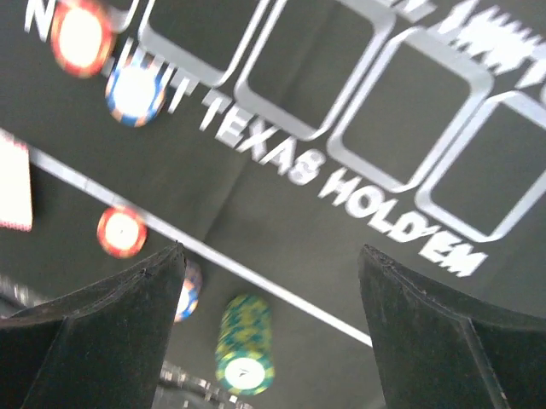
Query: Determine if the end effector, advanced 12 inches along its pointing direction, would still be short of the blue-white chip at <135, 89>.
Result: Nope.
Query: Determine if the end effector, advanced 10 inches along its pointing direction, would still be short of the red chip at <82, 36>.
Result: Nope.
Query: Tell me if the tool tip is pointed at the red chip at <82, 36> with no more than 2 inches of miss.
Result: Nope.
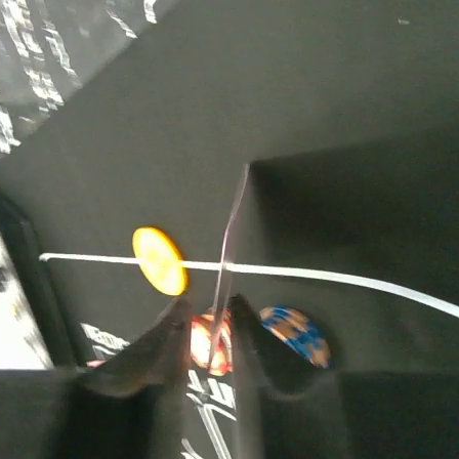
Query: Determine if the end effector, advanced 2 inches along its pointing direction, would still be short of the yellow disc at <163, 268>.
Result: Yep.
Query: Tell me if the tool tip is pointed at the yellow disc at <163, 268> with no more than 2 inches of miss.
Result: Nope.
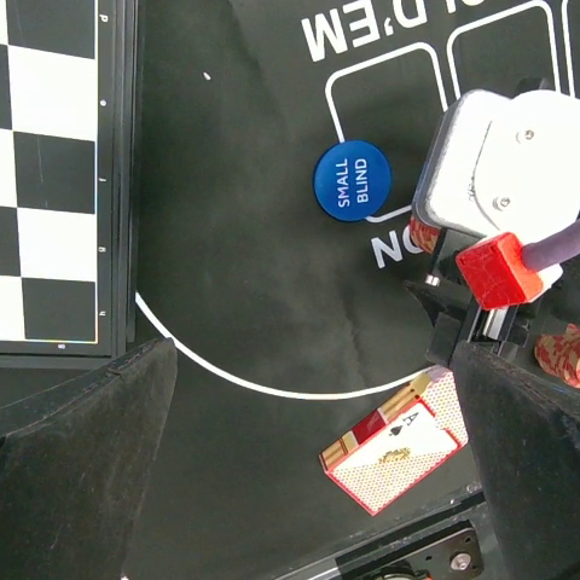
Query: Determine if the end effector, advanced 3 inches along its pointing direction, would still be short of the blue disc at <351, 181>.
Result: Yep.
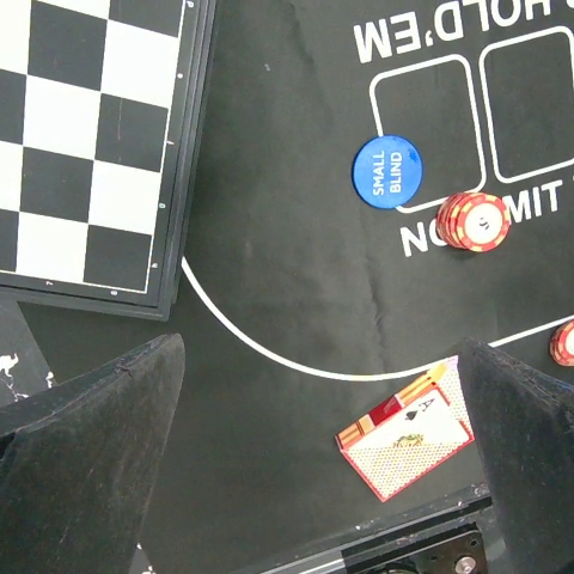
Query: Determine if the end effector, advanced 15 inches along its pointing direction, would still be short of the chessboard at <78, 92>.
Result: Nope.
